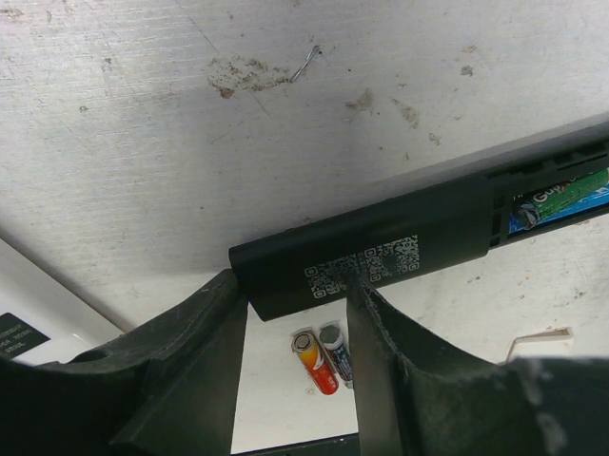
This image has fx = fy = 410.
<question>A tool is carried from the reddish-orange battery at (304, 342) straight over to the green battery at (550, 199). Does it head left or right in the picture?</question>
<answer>right</answer>
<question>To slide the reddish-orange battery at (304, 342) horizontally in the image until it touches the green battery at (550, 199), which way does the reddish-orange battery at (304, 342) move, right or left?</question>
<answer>right</answer>
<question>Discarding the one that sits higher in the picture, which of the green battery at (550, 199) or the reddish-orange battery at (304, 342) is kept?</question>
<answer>the reddish-orange battery</answer>
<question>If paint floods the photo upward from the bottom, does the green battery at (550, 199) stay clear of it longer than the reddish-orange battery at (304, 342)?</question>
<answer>yes</answer>
